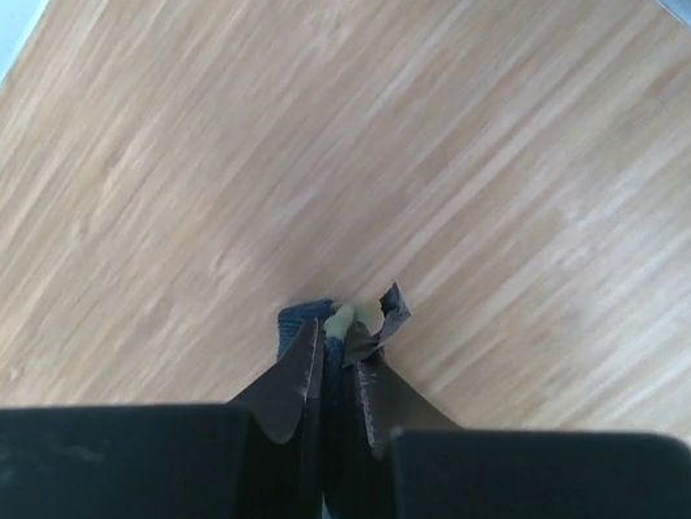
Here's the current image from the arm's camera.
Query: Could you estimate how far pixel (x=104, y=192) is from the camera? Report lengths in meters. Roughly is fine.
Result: About 0.18 m
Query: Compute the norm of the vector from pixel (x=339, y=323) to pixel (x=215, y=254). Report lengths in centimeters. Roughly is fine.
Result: About 5 cm
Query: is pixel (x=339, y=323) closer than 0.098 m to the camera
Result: No
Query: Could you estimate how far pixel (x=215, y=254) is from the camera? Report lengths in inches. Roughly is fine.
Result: About 7 in
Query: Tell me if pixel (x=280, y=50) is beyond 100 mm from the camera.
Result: Yes
